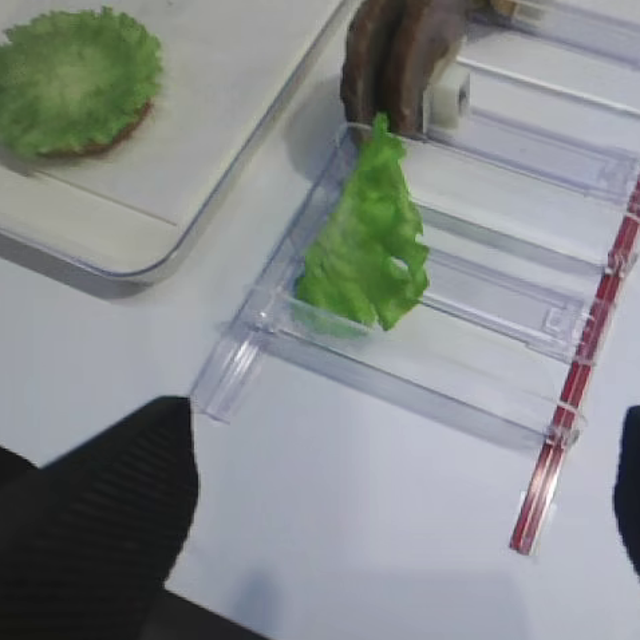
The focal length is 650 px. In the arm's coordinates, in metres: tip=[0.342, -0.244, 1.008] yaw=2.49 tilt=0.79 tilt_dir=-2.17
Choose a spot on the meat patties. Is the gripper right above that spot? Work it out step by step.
Meat patties: at (401, 59)
Where the gripper would land: (433, 526)
Gap right in the picture ≈ -0.014 m
Gap up in the picture ≈ 0.216 m
Picture right, in the arm's axes = (cos(yaw), sin(yaw)) = (cos(2.49), sin(2.49)) = (-0.795, 0.606)
Picture up, in the arm's axes = (-sin(yaw), cos(yaw)) = (-0.606, -0.795)
Move = gap right * picture right + gap up * picture up = -0.014 * (-0.795, 0.606) + 0.216 * (-0.606, -0.795) = (-0.120, -0.180) m
New position = tip + move = (0.342, -0.244) + (-0.120, -0.180) = (0.222, -0.424) m
Length of the move = sqrt((-0.120)^2 + (-0.180)^2) = 0.216 m
Lined up (within 0.02 m)? 0.216 >= 0.02, so no
